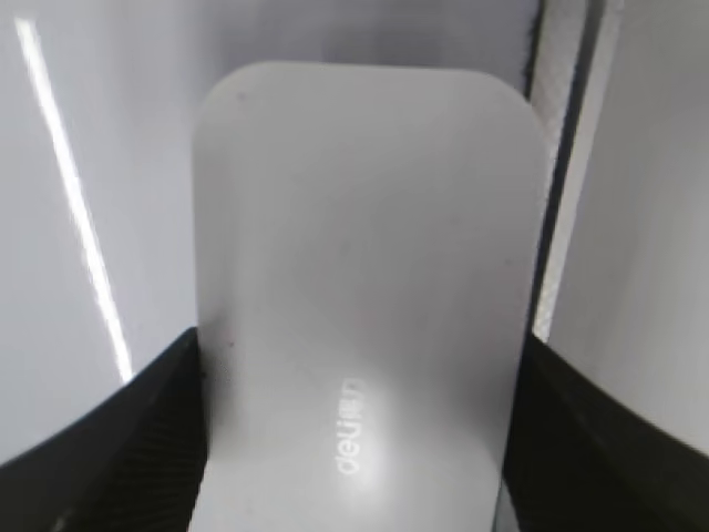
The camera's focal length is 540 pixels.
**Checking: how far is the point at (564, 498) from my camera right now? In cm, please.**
About 8.3 cm.

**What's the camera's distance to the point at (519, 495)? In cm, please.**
About 10.2 cm.

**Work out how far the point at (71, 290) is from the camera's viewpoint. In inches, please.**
About 6.9 in.

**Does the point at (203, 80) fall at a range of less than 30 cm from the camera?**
Yes.

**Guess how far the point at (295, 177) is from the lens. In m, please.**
About 0.095 m.

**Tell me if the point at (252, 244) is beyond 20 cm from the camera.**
No.

